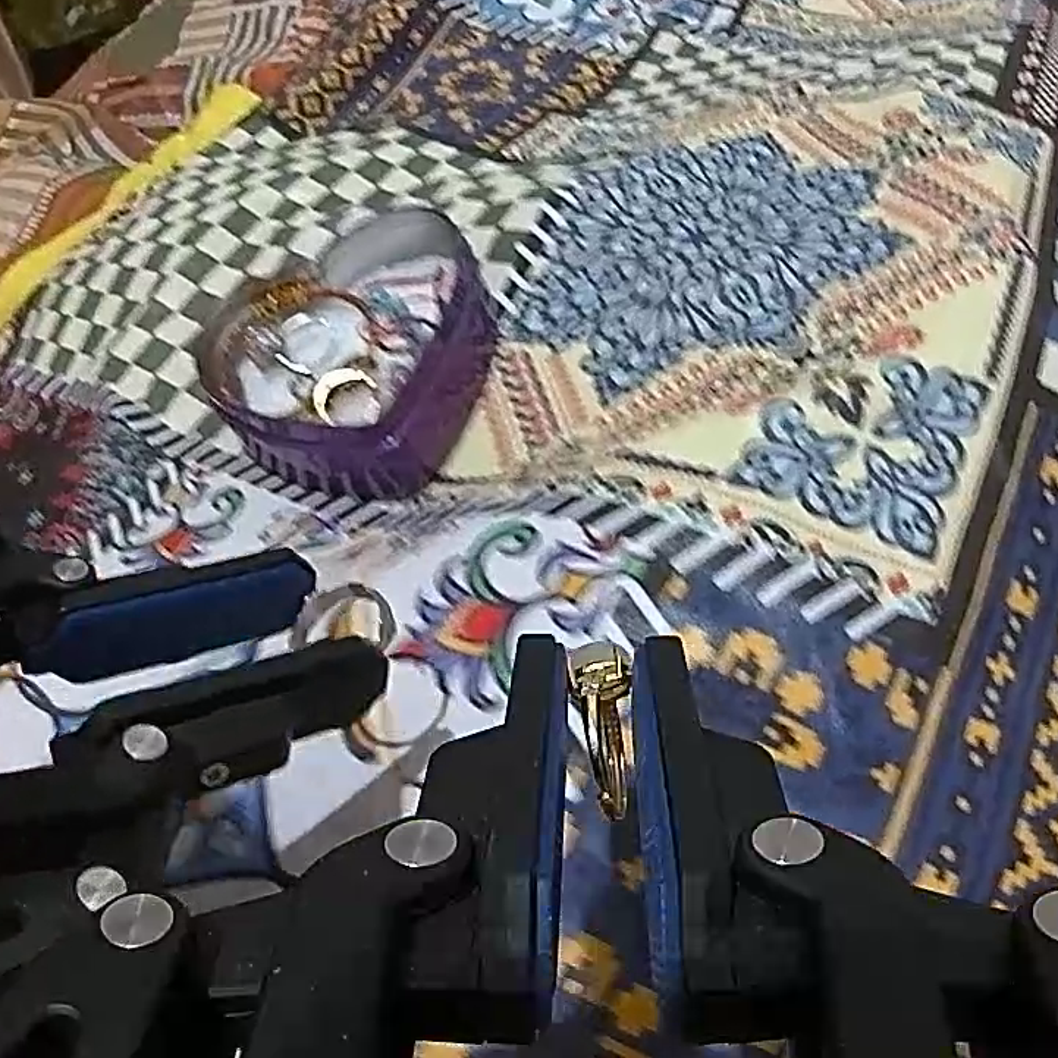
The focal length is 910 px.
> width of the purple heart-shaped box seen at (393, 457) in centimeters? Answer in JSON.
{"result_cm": 9.1}
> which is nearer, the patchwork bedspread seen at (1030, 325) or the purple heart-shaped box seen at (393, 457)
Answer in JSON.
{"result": "patchwork bedspread"}
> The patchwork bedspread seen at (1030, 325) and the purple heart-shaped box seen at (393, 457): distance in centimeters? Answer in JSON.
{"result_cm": 18.2}
